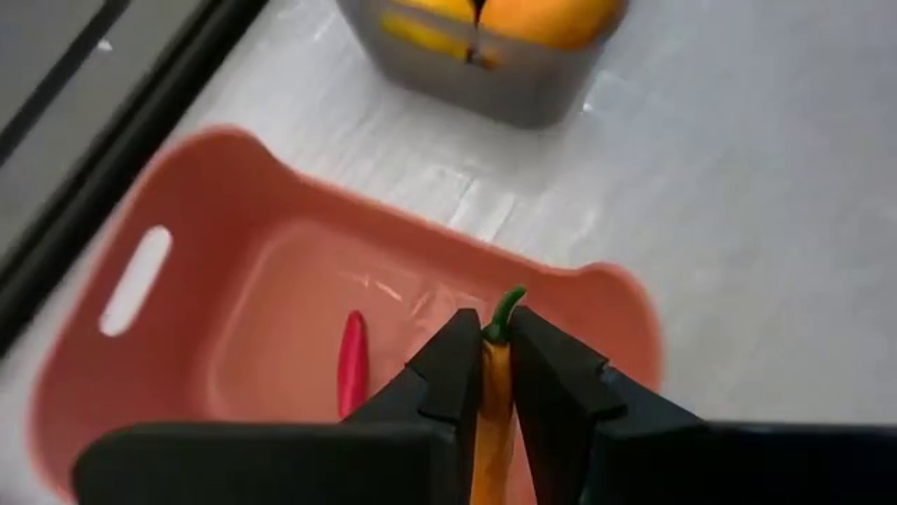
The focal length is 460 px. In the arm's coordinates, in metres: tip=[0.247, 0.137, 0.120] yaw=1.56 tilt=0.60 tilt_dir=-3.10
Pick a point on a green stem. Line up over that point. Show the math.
Green stem: pixel (496, 333)
Spot straight below the gripper: (483, 357)
Gap right in the picture ≈ 0.000 m
Gap up in the picture ≈ 0.000 m
Picture right, in the arm's axes = (cos(yaw), sin(yaw)) = (cos(1.56), sin(1.56)) = (0.011, 1.000)
Picture up, in the arm's axes = (-sin(yaw), cos(yaw)) = (-1.000, 0.011)
Move = gap right × picture right + gap up × picture up = 0.000 × (0.011, 1.000) + 0.000 × (-1.000, 0.011) = (0.000, 0.000) m
Goal = tip + move = (0.247, 0.137) + (0.000, 0.000) = (0.247, 0.137) m
Length of the move = √(0.000² + 0.000²) = 0.000 m
Lined up already (within 0.02 m)? 0.000 < 0.02, so yes
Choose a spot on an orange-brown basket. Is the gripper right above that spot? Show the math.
Orange-brown basket: pixel (198, 337)
Spot straight below the gripper: (483, 357)
Gap right in the picture ≈ -0.142 m
Gap up in the picture ≈ 0.009 m
Picture right, in the arm's axes = (cos(yaw), sin(yaw)) = (cos(1.56), sin(1.56)) = (0.011, 1.000)
Picture up, in the arm's axes = (-sin(yaw), cos(yaw)) = (-1.000, 0.011)
Move = gap right × picture right + gap up × picture up = -0.142 × (0.011, 1.000) + 0.009 × (-1.000, 0.011) = (-0.011, -0.142) m
Goal = tip + move = (0.247, 0.137) + (-0.011, -0.142) = (0.236, -0.005) m
Length of the move = √((-0.011)² + (-0.142)²) = 0.142 m
Lined up (within 0.02 m)? 0.142 ≥ 0.02, so no
